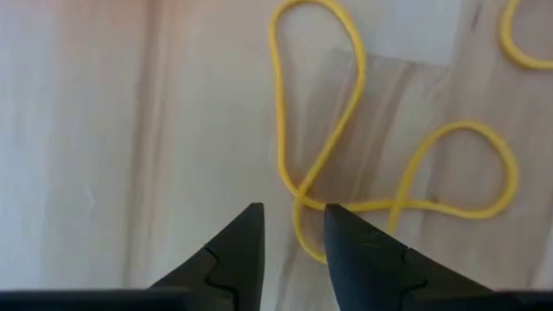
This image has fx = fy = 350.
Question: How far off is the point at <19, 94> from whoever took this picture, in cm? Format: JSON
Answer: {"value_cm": 11.5}

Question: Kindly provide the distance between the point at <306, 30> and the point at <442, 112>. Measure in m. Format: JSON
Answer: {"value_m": 0.052}

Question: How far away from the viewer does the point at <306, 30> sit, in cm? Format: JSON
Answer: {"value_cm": 11.2}

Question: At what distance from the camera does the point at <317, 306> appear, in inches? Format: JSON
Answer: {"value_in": 4.8}

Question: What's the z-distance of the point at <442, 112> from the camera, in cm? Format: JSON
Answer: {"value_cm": 11.4}

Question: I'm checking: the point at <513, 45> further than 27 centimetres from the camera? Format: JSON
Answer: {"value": false}

